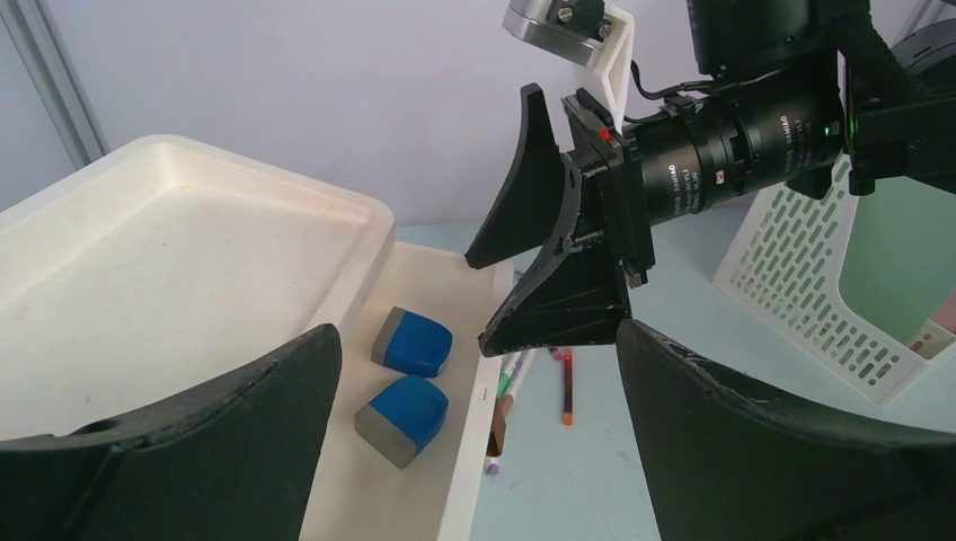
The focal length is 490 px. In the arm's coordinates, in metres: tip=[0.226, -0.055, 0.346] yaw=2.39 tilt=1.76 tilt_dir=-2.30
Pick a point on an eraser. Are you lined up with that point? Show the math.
Eraser: pixel (413, 343)
Where the gripper would land, going straight down: (455, 507)
Gap right in the picture ≈ -0.034 m
Gap up in the picture ≈ 0.136 m
Picture right, in the arm's axes = (cos(yaw), sin(yaw)) = (cos(2.39), sin(2.39)) = (-0.731, 0.683)
Picture up, in the arm's axes = (-sin(yaw), cos(yaw)) = (-0.683, -0.731)
Move = gap right × picture right + gap up × picture up = -0.034 × (-0.731, 0.683) + 0.136 × (-0.683, -0.731) = (-0.068, -0.123) m
Goal = tip + move = (0.226, -0.055) + (-0.068, -0.123) = (0.158, -0.178) m
Length of the move = √((-0.068)² + (-0.123)²) = 0.141 m
Lined up (within 0.02 m)? 0.141 ≥ 0.02, so no
